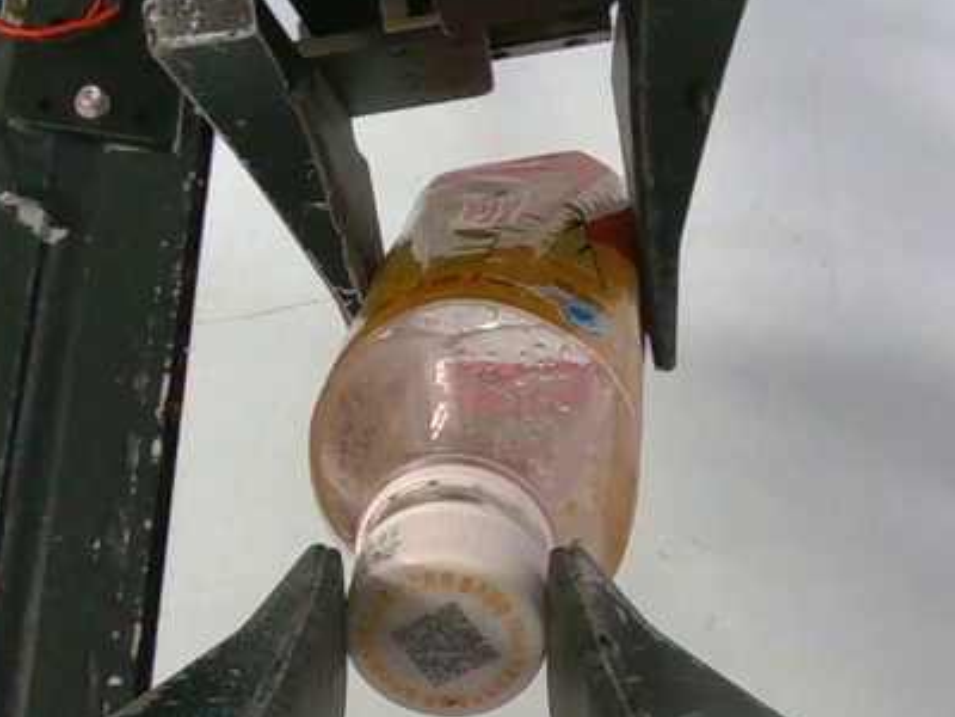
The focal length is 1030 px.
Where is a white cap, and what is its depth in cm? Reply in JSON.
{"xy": [454, 524], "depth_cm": 14.2}
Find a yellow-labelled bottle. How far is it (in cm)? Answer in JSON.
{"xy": [476, 426], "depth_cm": 16.2}
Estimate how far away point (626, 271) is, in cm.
23.4
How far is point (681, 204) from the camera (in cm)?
23.0
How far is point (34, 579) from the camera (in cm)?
40.8
